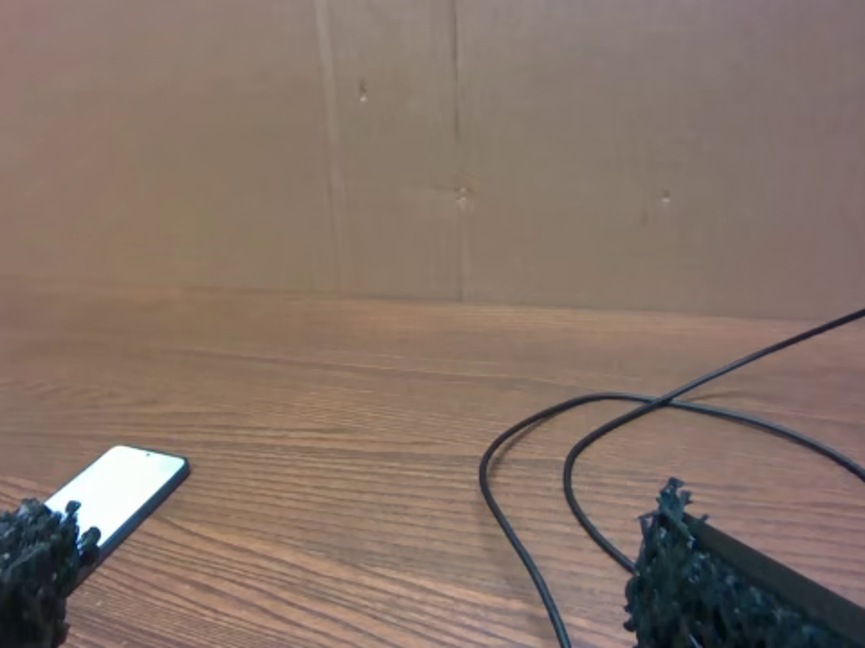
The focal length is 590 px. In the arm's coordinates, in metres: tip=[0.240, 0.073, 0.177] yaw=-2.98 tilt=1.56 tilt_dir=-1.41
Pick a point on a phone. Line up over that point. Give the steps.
Phone: at (128, 479)
Spot straight below the gripper: below the picture
Error right in the picture ≈ -0.187 m
Error up in the picture ≈ 0.255 m
Picture right, in the arm's axes = (cos(yaw), sin(yaw)) = (cos(-2.98), sin(-2.98)) = (-0.987, -0.161)
Picture up, in the arm's axes = (-sin(yaw), cos(yaw)) = (0.161, -0.987)
Move = error right * picture right + error up * picture up = -0.187 * (-0.987, -0.161) + 0.255 * (0.161, -0.987) = (0.226, -0.222) m
Target = tip + move = (0.240, 0.073) + (0.226, -0.222) = (0.466, -0.149) m
Distance to move = sqrt(0.226^2 + (-0.222)^2) = 0.317 m
Lined up already (within 0.02 m)? 0.317 >= 0.02, so no
